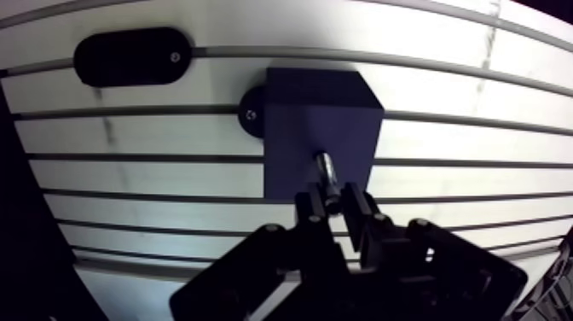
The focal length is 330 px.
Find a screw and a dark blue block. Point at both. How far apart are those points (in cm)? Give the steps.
Screw: pixel (176, 57), depth ~ 23.2 cm
Dark blue block: pixel (323, 107), depth ~ 19.2 cm
Difference in the image plane ~ 11.4 cm
Depth difference = 23.2 - 19.2 = 4.0 cm
Straight-line distance = sqrt(difference in the image plane**2 + depth difference**2) = sqrt(11.4**2 + 4.0**2) = 12.1 cm
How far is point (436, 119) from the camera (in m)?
0.279
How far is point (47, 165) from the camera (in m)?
0.301
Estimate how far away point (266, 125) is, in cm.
19.8
